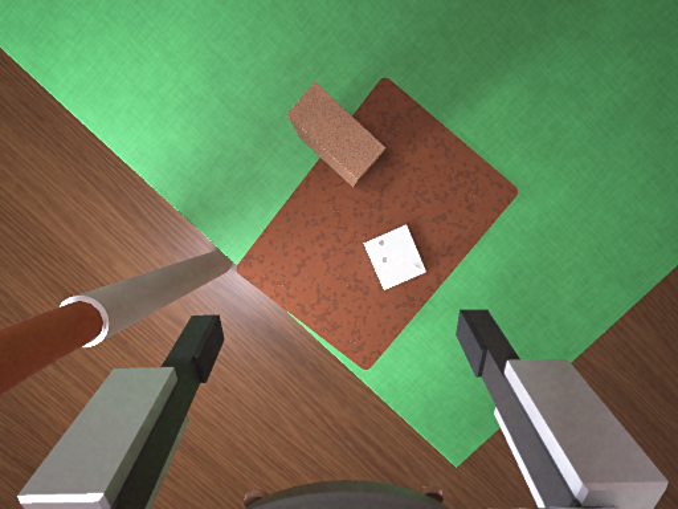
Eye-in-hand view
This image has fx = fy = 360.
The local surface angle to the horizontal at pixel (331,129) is 0 degrees.
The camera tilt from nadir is 7 degrees.
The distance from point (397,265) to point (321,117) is 0.27 m.
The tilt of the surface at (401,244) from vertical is 90 degrees.
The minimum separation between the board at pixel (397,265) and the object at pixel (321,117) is 0.09 m.
